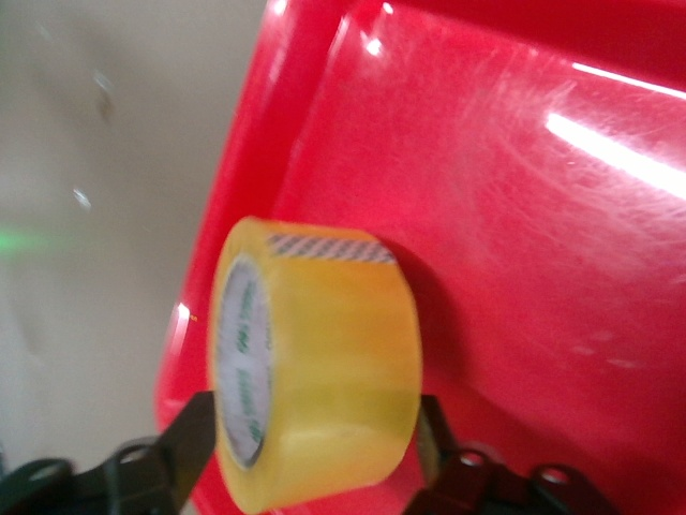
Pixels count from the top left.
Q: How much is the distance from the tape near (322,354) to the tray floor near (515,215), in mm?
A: Approx. 92 mm.
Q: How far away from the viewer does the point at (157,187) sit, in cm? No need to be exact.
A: Approx. 34 cm.
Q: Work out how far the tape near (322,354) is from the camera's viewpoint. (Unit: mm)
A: Approx. 120 mm.
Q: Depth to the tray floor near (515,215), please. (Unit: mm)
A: Approx. 158 mm.
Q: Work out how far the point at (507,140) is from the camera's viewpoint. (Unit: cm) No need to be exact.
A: Approx. 16 cm.
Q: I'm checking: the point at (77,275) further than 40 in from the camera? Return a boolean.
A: False
